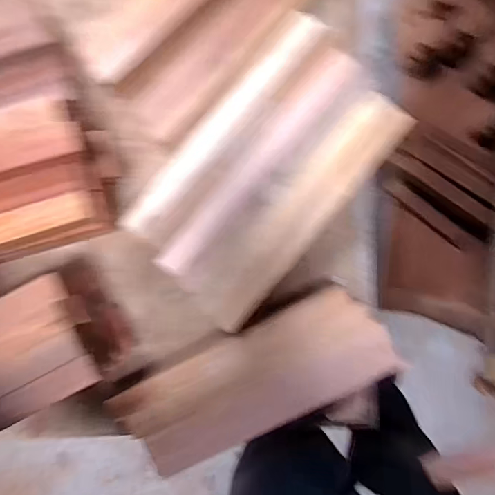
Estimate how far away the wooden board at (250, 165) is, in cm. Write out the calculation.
Edges: (353, 60), (162, 266)
True span: about 32.5 cm
Apparent span = sqrt((353 - 162)^2 + (266 - 60)^2) = 281 px
Focal length: about 410 px
Distance = focal length * true span / apparent span = 410 * 32.5 / 281 = 47.4 cm
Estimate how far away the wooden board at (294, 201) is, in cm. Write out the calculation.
Edges: (394, 105), (208, 311)
True span: about 32.6 cm
Apparent span = sqrt((394 - 208)^2 + (311 - 105)^2) = 278 px
Distance = focal length * true span / apparent span = 410 * 32.6 / 278 = 48.1 cm
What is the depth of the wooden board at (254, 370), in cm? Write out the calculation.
Edges: (137, 436), (374, 319)
True span: about 33.1 cm
Apparent span = sqrt((374 - 137)^2 + (436 - 319)^2) = 264 px
Distance = focal length * true span / apparent span = 410 * 33.1 / 264 = 51.4 cm
